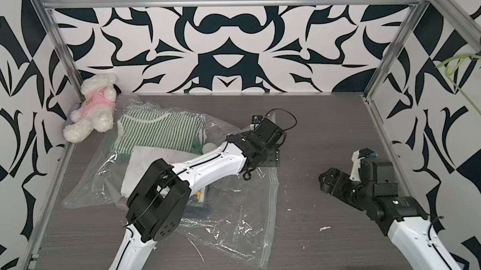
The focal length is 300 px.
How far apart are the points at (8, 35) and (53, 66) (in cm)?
23.6
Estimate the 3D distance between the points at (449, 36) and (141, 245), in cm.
98.9
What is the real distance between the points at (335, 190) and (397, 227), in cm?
19.9
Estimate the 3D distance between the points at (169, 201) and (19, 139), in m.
0.611
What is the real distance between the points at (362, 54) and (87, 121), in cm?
102.5
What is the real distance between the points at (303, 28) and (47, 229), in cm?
105.3
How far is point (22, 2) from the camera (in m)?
0.882
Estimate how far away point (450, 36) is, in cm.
86.4
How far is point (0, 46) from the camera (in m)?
0.794
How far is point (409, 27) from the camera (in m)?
1.015
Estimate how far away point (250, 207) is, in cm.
90.3
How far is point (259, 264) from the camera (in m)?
0.789
